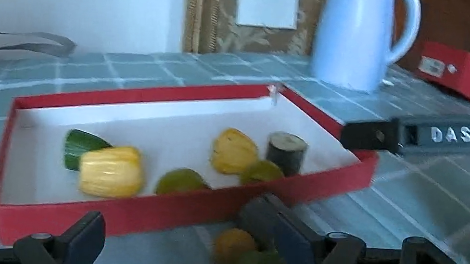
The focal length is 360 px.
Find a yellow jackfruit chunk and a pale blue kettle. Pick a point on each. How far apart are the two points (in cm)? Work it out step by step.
Yellow jackfruit chunk: at (110, 171), depth ~ 25.6 cm
Pale blue kettle: at (358, 32), depth ~ 60.3 cm
Offset across the image ~ 42.7 cm
Depth offset = 60.3 - 25.6 = 34.7 cm
Distance = sqrt(offset across the image**2 + depth offset**2) = sqrt(42.7**2 + 34.7**2) = 55.0 cm
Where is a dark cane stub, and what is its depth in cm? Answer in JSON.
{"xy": [287, 152], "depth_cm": 29.5}
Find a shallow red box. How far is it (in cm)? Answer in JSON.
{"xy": [117, 220], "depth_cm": 22.2}
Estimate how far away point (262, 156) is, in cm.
34.8
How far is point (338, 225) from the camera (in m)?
0.260
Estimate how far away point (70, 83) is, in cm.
49.4
